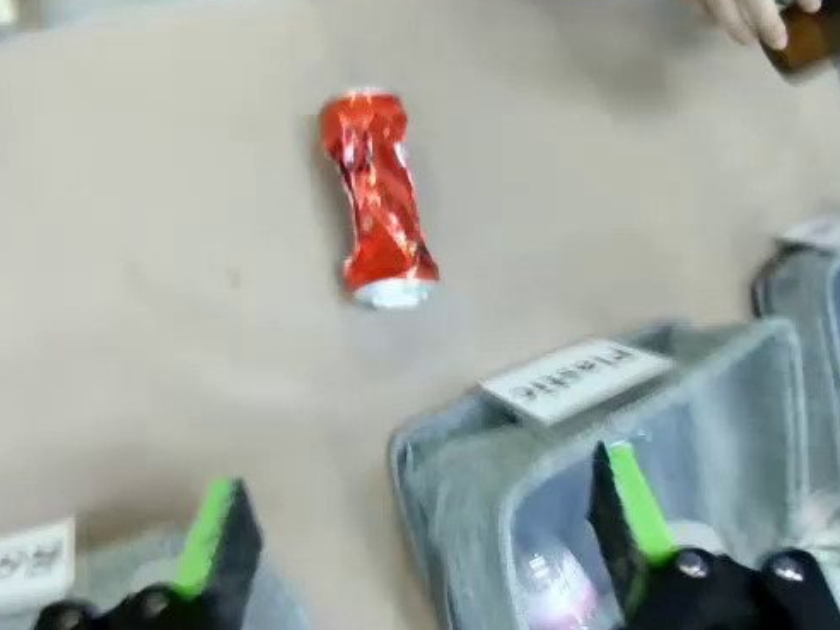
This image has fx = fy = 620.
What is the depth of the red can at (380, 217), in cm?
36.8
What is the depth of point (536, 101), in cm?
45.1
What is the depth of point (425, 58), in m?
0.421
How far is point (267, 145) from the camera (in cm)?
37.5
